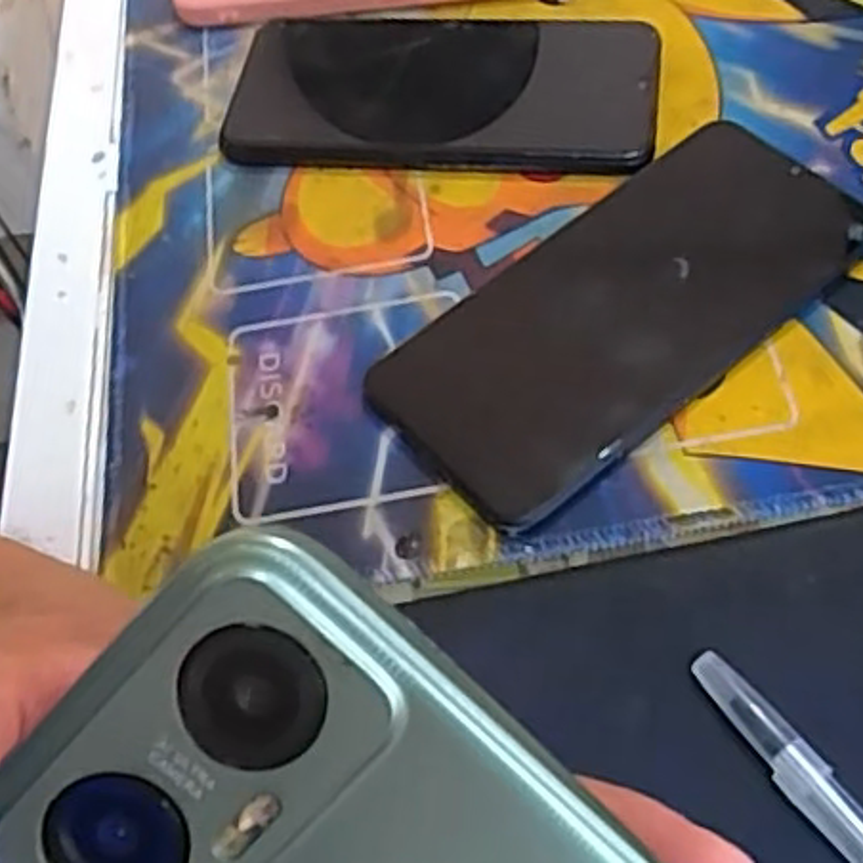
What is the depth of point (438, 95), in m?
0.399
